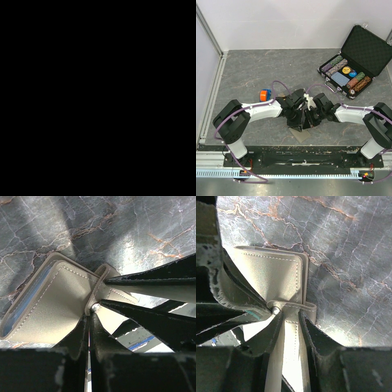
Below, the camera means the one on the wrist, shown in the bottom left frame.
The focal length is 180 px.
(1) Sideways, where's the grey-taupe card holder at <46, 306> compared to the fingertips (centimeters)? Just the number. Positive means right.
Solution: -3.0
